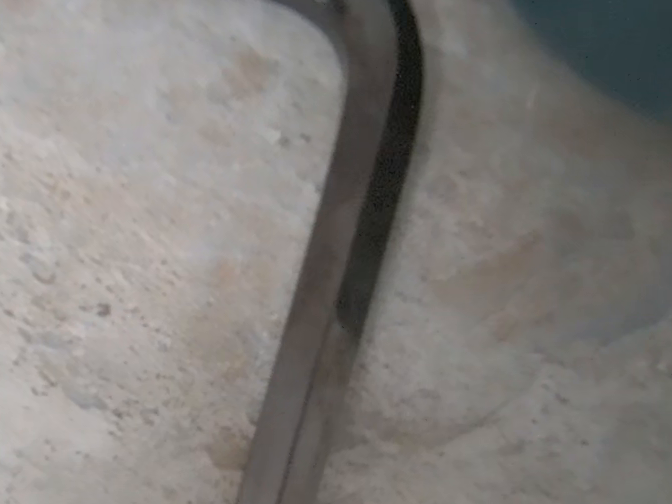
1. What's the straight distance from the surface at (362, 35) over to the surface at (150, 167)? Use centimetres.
3.4
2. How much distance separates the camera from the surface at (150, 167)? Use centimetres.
9.6
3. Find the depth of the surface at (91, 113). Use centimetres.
9.5
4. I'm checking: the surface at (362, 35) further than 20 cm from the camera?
Nope.
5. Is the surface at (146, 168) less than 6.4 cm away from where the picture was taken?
Nope.
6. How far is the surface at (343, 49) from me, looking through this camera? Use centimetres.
9.6
